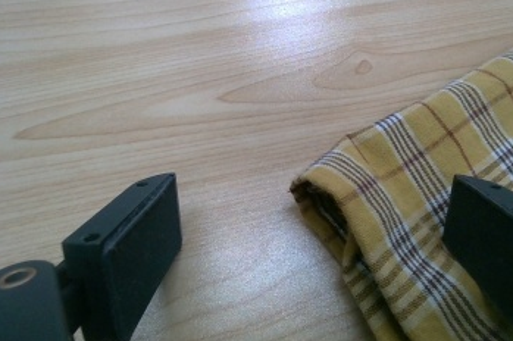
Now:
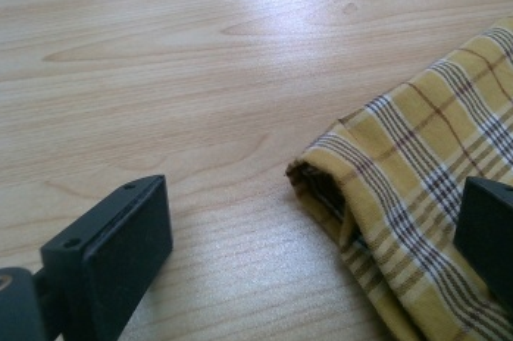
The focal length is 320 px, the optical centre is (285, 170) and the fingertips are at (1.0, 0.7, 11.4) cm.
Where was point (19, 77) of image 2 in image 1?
out of view
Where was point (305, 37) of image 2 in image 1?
[312, 105]
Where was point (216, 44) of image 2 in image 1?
[212, 116]
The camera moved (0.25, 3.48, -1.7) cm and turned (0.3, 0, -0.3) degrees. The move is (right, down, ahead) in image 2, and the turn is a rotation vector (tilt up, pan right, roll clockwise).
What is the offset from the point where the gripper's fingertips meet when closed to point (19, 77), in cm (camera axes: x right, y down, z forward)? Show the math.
Same point in image 1: out of view, so can't triangulate
Depth by eye ≈ 13.0 cm
Right of the camera = (x − centre x) × depth / focal length = (19 − 285) × 13.0 / 320 = -10.8 cm
Down from the camera = (y − centre y) × depth / focal length = (77 − 170) × 13.0 / 320 = -3.8 cm
From the fingertips = (right, down, depth) − fingertips = (-10.8, -3.8, 13.0) − (1.0, 0.7, 11.4) = (-11.8, -4.5, 1.6) cm
Would closing now pinch that exact spot? no
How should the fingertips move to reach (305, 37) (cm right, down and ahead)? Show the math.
Same point in image 1: (312, 105)
Lens distortion: small
Corrected for the turn = (312, 105) rotated by (-0.3, 0, 0.3) degrees = (312, 107)
Disparity in y = 107 − 37 = 70 px
Pixels from centre = 107 − 170 = -63 px
Depth = (focal length × move down − pixels from centre × move ahead) / disparity = (320 × 3.48 − (-63) × (-1.7)) / 70 = (1113.6 − 107.1) / 70 = 1006.5 / 70 = 14.4 cm
Right of the camera = (x − centre x) × depth / focal length = (305 − 285) × 14.4 / 320 = 0.9 cm
Down from the camera = (y − centre y) × depth / focal length = (37 − 170) × 14.4 / 320 = -6.0 cm
From the fingertips = (right, down, depth) − fingertips = (0.9, -6.0, 14.4) − (1.0, 0.7, 11.4) = (-0.1, -6.7, 3.0) cm
Would closing now pinch that exact spot? no
